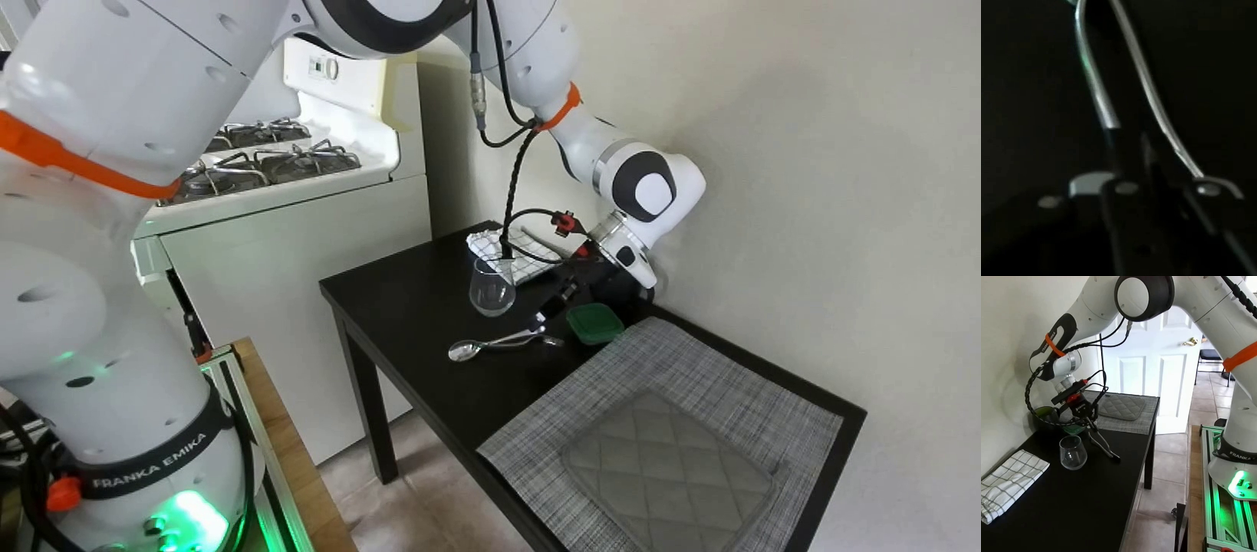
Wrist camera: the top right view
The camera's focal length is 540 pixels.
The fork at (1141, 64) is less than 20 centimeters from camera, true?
no
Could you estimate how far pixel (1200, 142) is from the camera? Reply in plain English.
Somewhere near 22.5 centimeters.
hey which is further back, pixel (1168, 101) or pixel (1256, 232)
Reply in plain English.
Pixel (1168, 101), I'd say.
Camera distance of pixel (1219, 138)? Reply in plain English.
Estimated at 22.4 centimeters.
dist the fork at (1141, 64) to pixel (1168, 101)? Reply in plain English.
My estimate is 2.1 centimeters.
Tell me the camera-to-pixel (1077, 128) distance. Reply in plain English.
Close to 24.2 centimeters.
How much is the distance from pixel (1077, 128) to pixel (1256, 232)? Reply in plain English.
It comes to 14.1 centimeters.
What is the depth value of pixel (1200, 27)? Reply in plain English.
23.6 centimeters, roughly.
